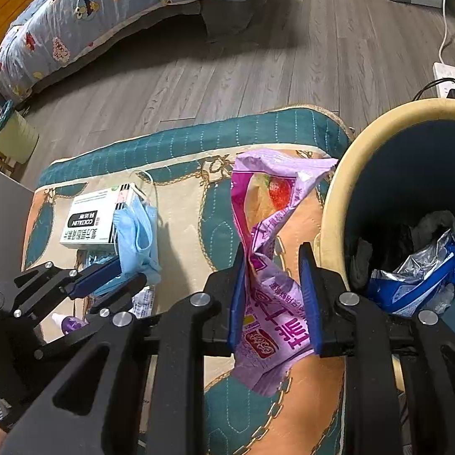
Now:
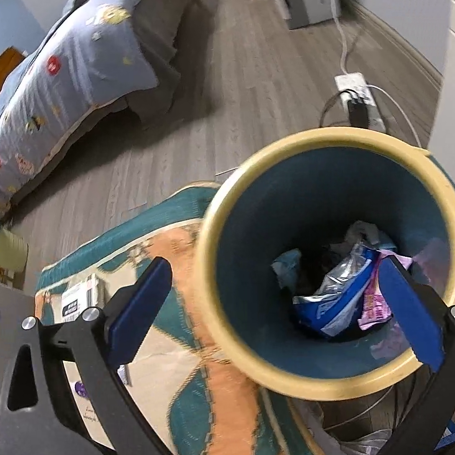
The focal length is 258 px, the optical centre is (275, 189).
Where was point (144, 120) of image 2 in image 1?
[211, 33]
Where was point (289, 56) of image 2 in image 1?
[386, 23]
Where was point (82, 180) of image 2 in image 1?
[120, 78]
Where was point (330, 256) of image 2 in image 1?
[409, 237]
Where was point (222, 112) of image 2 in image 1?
[305, 50]
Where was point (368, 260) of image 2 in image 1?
[451, 253]
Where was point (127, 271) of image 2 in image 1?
[191, 188]
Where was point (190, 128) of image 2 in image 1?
[264, 55]
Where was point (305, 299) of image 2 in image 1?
[387, 275]
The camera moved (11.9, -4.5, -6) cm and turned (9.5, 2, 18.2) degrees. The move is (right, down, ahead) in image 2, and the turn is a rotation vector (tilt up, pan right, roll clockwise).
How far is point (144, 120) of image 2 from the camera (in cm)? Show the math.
Match in image 1: (211, 33)
Lens distortion: too large to triangulate
Depth ≈ 88.3 cm
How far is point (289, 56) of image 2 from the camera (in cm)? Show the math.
Match in image 1: (386, 23)
Lens distortion: too large to triangulate
Depth ≈ 81.0 cm
